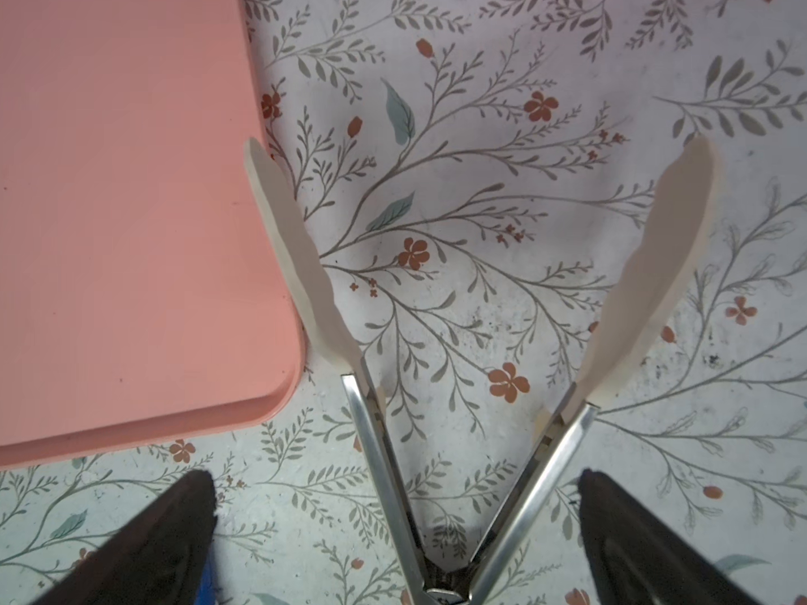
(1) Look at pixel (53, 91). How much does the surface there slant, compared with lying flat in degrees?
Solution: Around 1°.
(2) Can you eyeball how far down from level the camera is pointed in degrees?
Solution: Around 82°.
